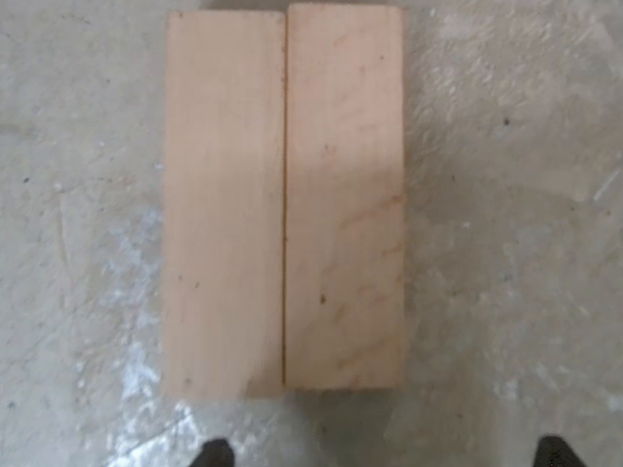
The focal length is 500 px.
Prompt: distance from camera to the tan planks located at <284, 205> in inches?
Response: Roughly 4.1 inches.

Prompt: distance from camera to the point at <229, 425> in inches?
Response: Roughly 4.9 inches.

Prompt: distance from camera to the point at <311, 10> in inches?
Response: Roughly 4.0 inches.

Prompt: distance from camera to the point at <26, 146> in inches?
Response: Roughly 4.9 inches.

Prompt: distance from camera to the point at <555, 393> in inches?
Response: Roughly 4.5 inches.

